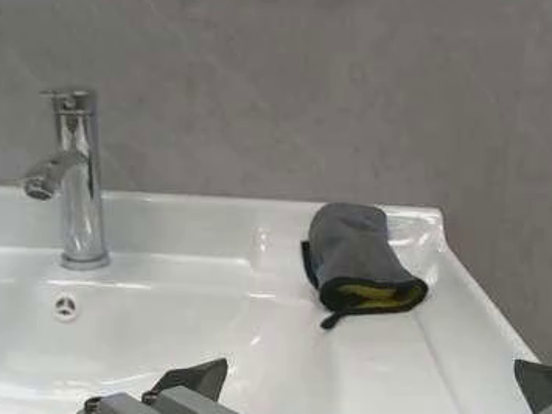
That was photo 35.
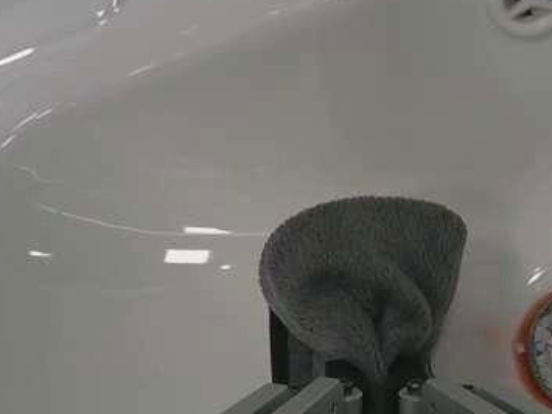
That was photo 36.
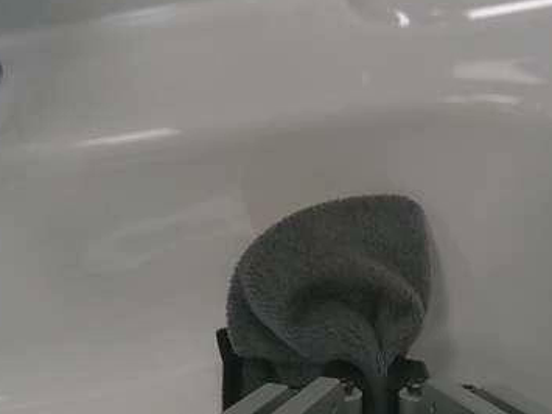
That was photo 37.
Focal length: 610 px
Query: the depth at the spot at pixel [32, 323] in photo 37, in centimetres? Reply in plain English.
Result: Roughly 28.3 centimeters from the viewpoint.
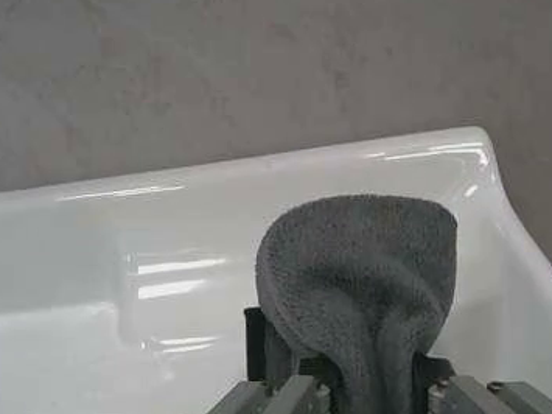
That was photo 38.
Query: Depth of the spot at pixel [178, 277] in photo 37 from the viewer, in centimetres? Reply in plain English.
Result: Estimated at 25.7 centimeters.
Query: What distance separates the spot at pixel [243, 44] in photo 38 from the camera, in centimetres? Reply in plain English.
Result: About 32.2 centimeters.
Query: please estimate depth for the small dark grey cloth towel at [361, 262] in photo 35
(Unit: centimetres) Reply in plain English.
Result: Close to 58.5 centimeters.
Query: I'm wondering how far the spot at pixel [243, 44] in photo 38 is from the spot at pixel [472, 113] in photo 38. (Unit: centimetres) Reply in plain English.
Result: 13.2 centimeters or so.
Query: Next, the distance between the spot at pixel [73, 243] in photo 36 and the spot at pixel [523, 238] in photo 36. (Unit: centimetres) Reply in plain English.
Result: About 20.6 centimeters apart.
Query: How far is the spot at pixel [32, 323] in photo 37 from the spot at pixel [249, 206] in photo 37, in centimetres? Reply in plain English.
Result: That's roughly 12.6 centimeters.
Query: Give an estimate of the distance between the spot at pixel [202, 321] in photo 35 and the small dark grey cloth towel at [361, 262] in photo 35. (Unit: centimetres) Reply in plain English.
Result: Roughly 17.3 centimeters.
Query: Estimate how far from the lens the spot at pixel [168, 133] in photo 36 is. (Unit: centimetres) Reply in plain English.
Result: I'd estimate 28.0 centimeters.
